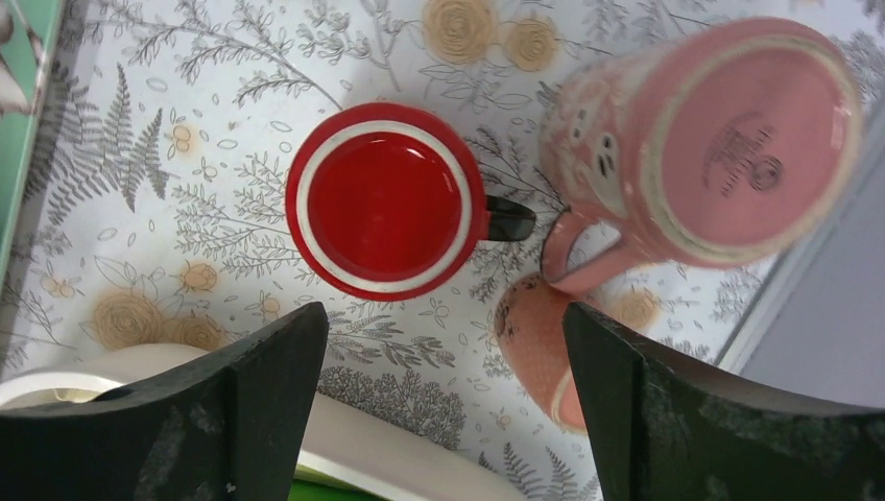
Which horizontal direction should the green tray at (20,80) be moved so that it is in the centre of the image, not off to one side? Answer: Right
To get to the mug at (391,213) in this view, which way must the green tray at (20,80) slide, left or right? Answer: Right
On screen, relative to the green tray at (20,80), is the mug up or down? Answer: Down
Looking at this image, if the gripper moves 3 inches forward, will the fingertips travel beyond the green tray at (20,80)? (yes/no) Answer: No
